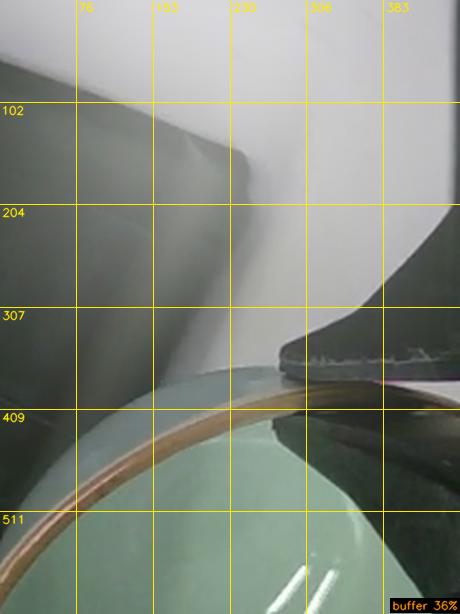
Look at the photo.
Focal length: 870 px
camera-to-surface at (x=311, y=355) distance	0.12 meters
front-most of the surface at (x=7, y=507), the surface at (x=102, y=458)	the surface at (x=102, y=458)
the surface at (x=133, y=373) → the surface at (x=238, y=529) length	0.16 meters
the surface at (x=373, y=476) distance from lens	0.10 meters
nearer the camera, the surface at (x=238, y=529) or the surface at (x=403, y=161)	the surface at (x=238, y=529)
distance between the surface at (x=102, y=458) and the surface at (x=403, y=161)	0.30 meters
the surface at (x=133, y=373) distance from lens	0.35 meters
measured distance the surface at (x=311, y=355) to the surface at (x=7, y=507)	0.29 meters
